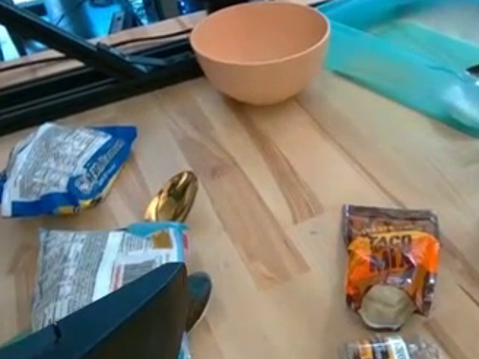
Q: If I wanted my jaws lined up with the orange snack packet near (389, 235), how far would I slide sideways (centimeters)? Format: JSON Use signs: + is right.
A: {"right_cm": 5.6}
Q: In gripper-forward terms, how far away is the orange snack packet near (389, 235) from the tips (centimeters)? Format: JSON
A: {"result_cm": 24.9}
